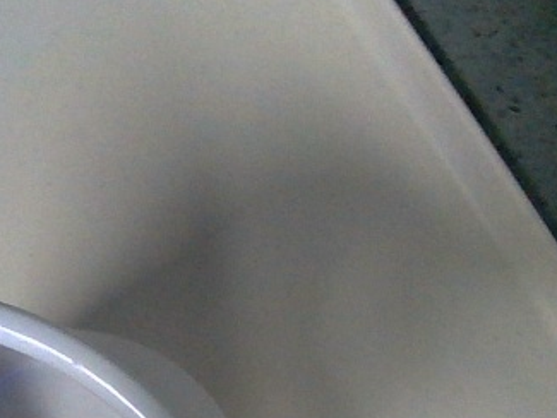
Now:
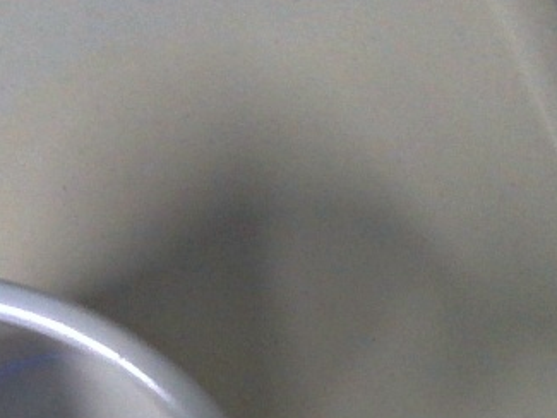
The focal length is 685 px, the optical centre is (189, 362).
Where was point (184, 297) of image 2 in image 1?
[142, 325]
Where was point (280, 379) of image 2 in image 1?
[235, 385]
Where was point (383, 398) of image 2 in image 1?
[328, 389]
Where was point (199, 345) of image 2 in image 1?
[161, 365]
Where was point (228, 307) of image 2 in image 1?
[182, 329]
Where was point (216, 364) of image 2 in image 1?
[178, 379]
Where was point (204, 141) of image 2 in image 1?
[141, 189]
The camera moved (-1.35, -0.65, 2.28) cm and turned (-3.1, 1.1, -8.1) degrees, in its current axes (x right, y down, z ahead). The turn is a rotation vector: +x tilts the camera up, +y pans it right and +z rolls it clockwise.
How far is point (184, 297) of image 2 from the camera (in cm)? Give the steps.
Same point in image 1: (142, 325)
Lens distortion: small
With the camera's turn undone = (142, 325) rotated by (3.1, -1.1, 8.1) degrees = (137, 280)
Shift in x = 137 - 184 = -47 px
Pixels from centre = 137 - 189 = -52 px
Depth = (focal length * move right - pixels from centre * move ahead) / shift = (685 * (-1.35) - (-52) * 2.28) / (-47) = (-924.75 - (-118.56)) / (-47) = -806.19 / (-47) = 17.2 cm
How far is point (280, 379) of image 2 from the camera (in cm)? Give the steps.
Same point in image 1: (235, 385)
Lens distortion: small
With the camera's turn undone = (235, 385) rotated by (3.1, -1.1, 8.1) degrees = (221, 353)
Shift in x = 221 - 280 = -59 px
Pixels from centre = 221 - 189 = 32 px
Depth = (focal length * move right - pixels from centre * move ahead) / shift = (685 * (-1.35) - 32 * 2.28) / (-59) = (-924.75 - 72.96) / (-59) = -997.71 / (-59) = 16.9 cm
